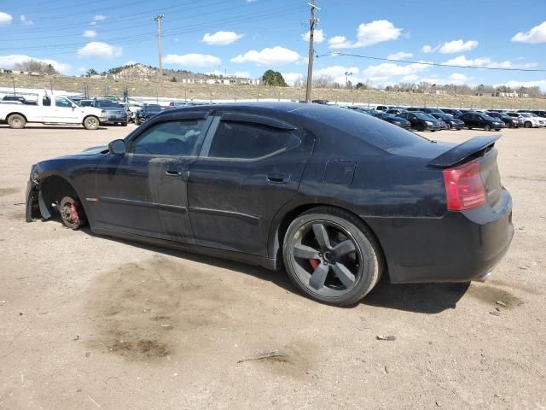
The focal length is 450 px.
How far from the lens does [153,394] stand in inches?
98.2

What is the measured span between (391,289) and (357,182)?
116 cm

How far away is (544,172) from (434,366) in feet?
34.2

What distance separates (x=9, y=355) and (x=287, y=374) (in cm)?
177

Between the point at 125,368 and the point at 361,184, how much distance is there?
197 cm

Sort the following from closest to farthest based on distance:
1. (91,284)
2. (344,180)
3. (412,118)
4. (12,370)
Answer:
(12,370) → (344,180) → (91,284) → (412,118)

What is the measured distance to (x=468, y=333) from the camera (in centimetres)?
312

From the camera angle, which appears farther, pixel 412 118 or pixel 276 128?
pixel 412 118

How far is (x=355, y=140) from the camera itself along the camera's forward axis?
342 centimetres

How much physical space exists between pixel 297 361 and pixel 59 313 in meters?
1.89

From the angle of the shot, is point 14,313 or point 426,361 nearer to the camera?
point 426,361

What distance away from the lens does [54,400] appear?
7.98 ft

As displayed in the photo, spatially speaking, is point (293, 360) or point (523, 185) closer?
point (293, 360)

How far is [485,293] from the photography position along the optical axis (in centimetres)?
376

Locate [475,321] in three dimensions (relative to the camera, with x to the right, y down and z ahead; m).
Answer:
(1.49, 0.86, 3.28)

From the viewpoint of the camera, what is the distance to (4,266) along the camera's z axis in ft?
14.1

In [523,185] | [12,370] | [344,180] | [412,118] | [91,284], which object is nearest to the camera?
[12,370]

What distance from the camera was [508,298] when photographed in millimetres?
3676

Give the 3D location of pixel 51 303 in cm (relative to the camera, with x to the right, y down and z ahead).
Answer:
(-176, 78, 355)

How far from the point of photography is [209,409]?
2371 millimetres

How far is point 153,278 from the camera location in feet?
13.3

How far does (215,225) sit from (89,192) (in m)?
1.77

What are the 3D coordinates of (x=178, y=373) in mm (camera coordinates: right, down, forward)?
(-566, 1011, 2676)
